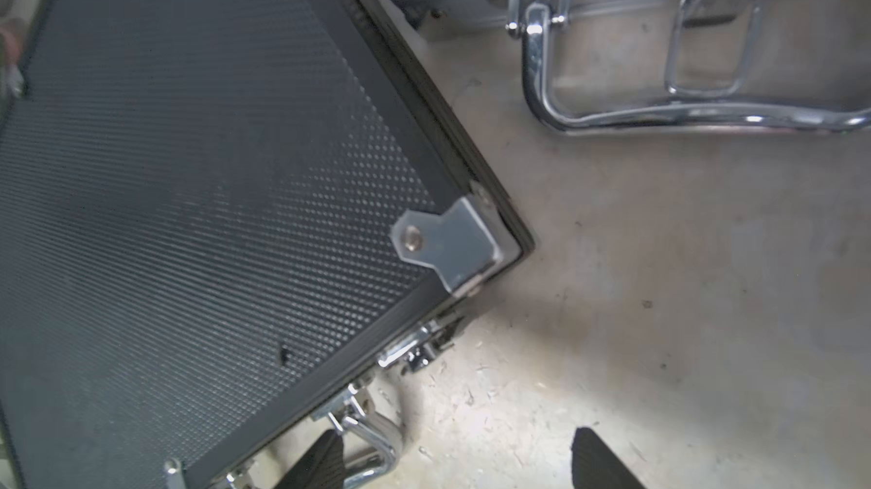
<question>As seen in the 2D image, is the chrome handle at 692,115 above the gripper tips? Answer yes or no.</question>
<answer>yes</answer>
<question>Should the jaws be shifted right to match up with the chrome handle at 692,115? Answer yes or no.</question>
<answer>yes</answer>
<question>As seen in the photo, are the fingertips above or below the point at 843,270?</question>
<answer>below</answer>
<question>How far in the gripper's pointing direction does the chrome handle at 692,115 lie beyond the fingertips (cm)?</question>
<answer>4.7</answer>
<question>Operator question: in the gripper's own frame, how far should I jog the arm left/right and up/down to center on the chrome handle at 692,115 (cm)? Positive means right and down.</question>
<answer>7.2, -7.6</answer>
